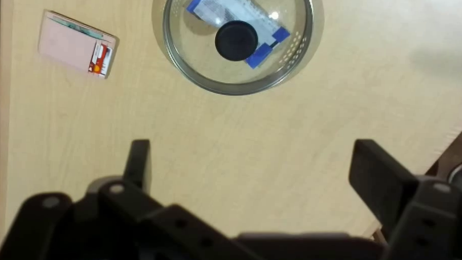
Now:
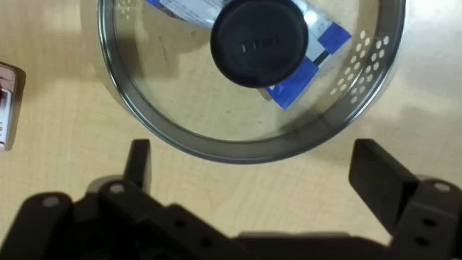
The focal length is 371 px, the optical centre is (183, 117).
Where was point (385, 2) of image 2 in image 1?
[308, 18]
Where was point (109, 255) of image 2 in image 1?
on the gripper
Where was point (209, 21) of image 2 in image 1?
[217, 23]
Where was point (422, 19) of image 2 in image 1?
[328, 28]
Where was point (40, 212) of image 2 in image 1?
on the gripper
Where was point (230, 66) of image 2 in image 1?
[222, 51]
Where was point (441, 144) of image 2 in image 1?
[336, 93]
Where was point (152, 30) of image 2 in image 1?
[188, 23]
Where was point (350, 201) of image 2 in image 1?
[287, 120]
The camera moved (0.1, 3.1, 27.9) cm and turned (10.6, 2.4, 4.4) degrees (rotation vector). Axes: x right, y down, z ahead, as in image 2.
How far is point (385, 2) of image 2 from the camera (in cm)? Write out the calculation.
Match in image 1: (308, 18)
Lens distortion: small
Corrected for the turn = (308, 18) rotated by (-10.6, -2.4, -4.4) degrees = (282, 81)
Parallax in x = 282 - 385 = -103 px
Pixels from centre = 282 - 183 = 99 px
Depth = (focal length * move right - pixels from centre * move ahead) / parallax = (371 * 0.1 - 99 * 27.9) / (-103) = (37.1 - 2762.1) / (-103) = -2725 / (-103) = 26.5 cm
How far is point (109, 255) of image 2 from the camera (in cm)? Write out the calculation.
Match in image 1: it moves with the camera, so can't triangulate
Depth by eye ~ 11.6 cm
